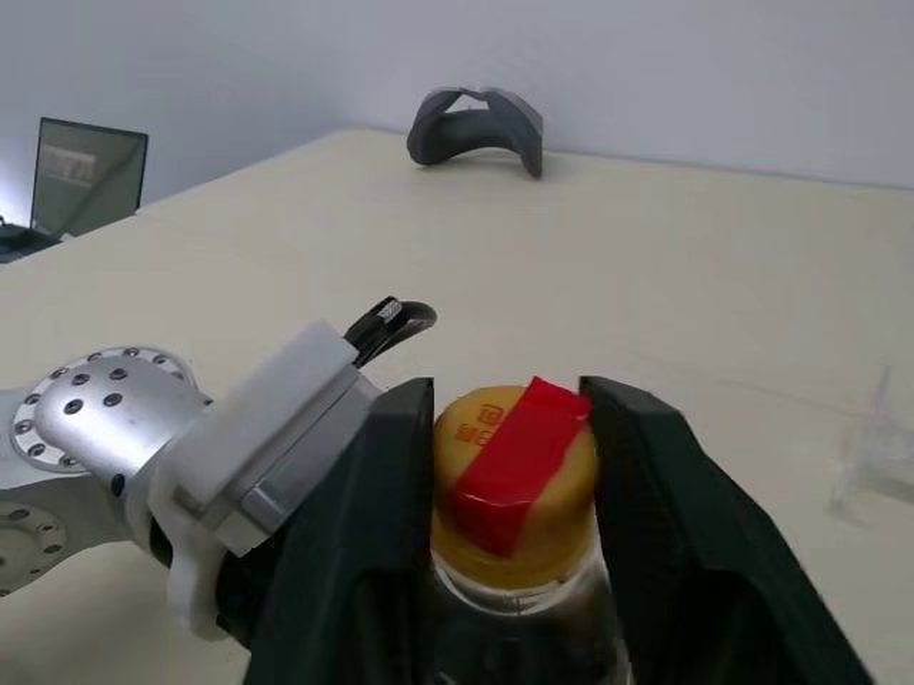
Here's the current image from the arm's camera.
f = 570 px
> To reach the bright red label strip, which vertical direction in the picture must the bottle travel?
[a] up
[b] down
[a]
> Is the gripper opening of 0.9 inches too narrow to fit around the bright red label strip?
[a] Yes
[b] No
[b]
